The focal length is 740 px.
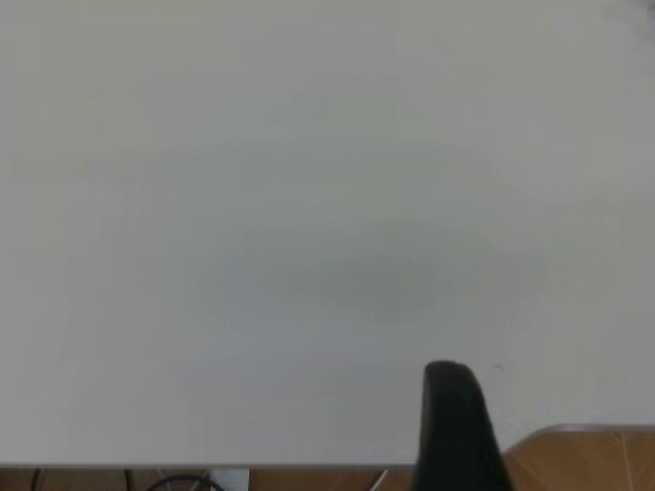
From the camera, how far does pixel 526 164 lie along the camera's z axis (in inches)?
20.92

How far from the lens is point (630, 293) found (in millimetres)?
483

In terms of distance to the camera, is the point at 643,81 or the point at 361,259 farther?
the point at 643,81

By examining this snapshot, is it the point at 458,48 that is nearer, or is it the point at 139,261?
the point at 139,261

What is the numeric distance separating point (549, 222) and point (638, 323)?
88 millimetres

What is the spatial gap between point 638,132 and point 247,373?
0.328m

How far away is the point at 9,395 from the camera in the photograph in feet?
1.561

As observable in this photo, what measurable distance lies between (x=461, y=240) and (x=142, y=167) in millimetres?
239

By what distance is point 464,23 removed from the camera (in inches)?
23.33

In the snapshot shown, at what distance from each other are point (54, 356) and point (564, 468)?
105.2 centimetres

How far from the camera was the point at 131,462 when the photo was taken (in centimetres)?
45.4

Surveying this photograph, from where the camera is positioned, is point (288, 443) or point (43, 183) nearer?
point (288, 443)

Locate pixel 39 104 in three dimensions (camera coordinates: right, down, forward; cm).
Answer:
(-22.4, -11.0, 57.9)

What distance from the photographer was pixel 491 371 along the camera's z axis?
1.527 ft

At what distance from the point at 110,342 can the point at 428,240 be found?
0.735 ft

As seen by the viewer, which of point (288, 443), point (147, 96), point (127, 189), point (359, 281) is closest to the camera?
point (288, 443)

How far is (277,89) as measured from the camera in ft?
1.881

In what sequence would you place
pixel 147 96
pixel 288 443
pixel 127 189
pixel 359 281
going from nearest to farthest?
1. pixel 288 443
2. pixel 359 281
3. pixel 127 189
4. pixel 147 96

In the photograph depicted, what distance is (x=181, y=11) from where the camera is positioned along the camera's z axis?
2.017 ft

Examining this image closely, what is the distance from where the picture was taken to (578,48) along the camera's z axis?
575 millimetres

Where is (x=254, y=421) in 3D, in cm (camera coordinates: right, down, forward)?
(-4.5, 11.0, 46.0)

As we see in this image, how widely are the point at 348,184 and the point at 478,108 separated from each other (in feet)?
0.383

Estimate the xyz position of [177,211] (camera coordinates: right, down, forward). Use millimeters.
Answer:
(-108, -25, 530)
